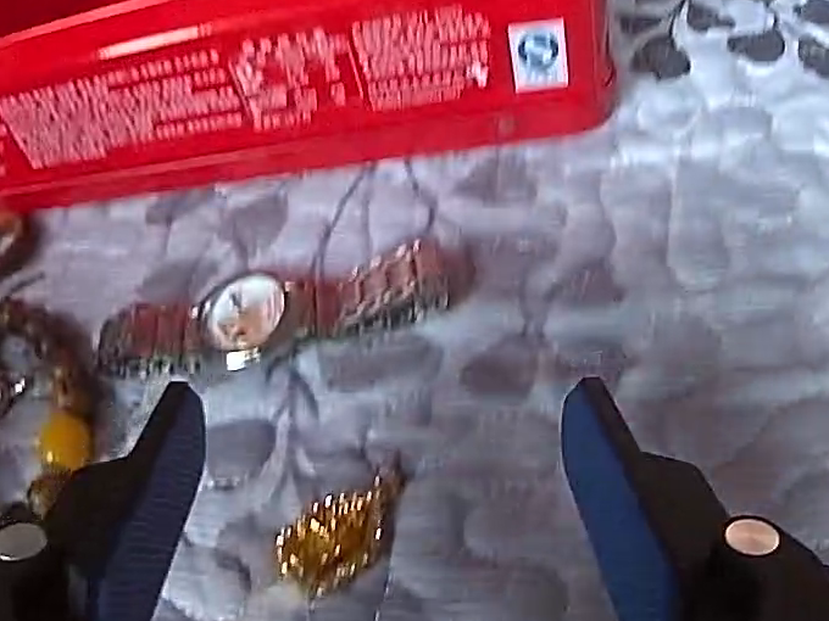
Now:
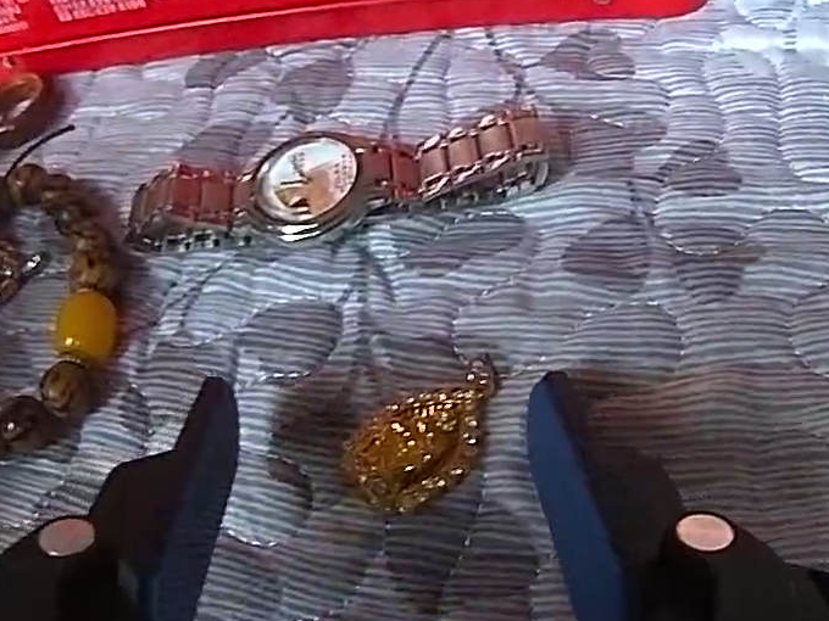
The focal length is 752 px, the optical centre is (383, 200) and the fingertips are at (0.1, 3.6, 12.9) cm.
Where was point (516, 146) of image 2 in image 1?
[420, 277]
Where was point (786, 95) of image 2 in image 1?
[677, 205]
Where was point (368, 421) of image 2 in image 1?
[294, 519]
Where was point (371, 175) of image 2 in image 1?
[297, 309]
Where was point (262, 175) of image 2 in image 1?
[207, 311]
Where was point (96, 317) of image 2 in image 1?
[73, 435]
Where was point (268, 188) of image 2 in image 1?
[212, 322]
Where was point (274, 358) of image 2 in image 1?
[220, 468]
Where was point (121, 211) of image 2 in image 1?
[91, 341]
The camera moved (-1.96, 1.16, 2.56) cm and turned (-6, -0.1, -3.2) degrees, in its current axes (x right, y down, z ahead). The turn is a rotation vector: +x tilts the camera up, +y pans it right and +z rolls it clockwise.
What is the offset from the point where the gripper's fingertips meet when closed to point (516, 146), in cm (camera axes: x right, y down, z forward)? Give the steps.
Same point in image 1: (420, 277)
Lens distortion: small
With the camera's turn undone = (420, 277) rotated by (6, 0.1, 3.2) degrees = (419, 200)
Shift in x = 419 - 516 = -97 px
Pixels from centre = 419 - 383 = 36 px
Depth = (focal length · move right - pixels from centre · move ahead) / shift = (752 · (-1.96) - 36 · 2.56) / (-97) = (-1473.92 - 92.16) / (-97) = -1566.08 / (-97) = 16.1 cm
Right of the camera = (x - centre x) · depth / focal length = (516 - 383) · 16.1 / 752 = 2.8 cm
Down from the camera = (y - centre y) · depth / focal length = (146 - 200) · 16.1 / 752 = -1.2 cm
From the fingertips = (right, down, depth) - fingertips = (2.8, -1.2, 16.1) - (0.1, 3.6, 12.9) = (2.7, -4.8, 3.2) cm
If I closed now, would that point be between the fingertips? no
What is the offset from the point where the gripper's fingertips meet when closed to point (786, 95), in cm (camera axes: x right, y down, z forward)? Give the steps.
Same point in image 1: (677, 205)
Lens distortion: too large to triangulate
Estimated depth ≈ 16.4 cm
Right of the camera ≈ 9.9 cm
Down from the camera ≈ -2.6 cm
From the fingertips = (right, down, depth) - fingertips = (9.9, -2.6, 16.4) - (0.1, 3.6, 12.9) = (9.8, -6.2, 3.5) cm
If I closed now, would that point be between the fingertips? no
